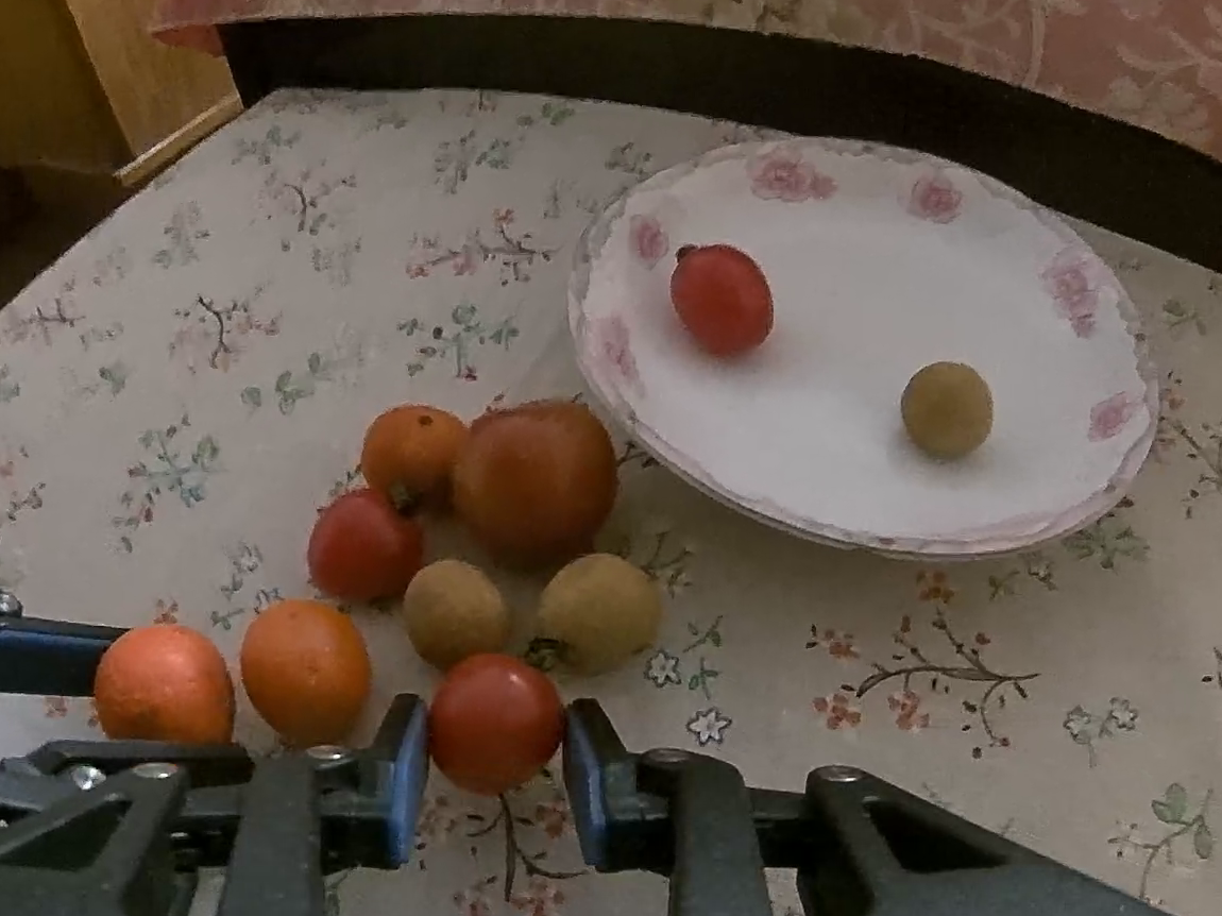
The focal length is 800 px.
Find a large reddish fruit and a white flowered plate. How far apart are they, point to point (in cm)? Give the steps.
Large reddish fruit: pixel (535, 469), depth ≈ 18.8 cm
White flowered plate: pixel (895, 263), depth ≈ 24.3 cm
Offset in the image plane ≈ 15.4 cm
Depth offset = 24.3 − 18.8 = 5.5 cm
Straight-line distance = √(offset in the image plane² + depth offset²) = √(15.4² + 5.5²) = 16.4 cm
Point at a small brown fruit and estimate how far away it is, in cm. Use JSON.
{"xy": [948, 402], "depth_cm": 18.6}
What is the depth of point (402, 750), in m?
0.115
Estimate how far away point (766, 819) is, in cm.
9.0
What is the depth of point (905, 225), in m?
0.247
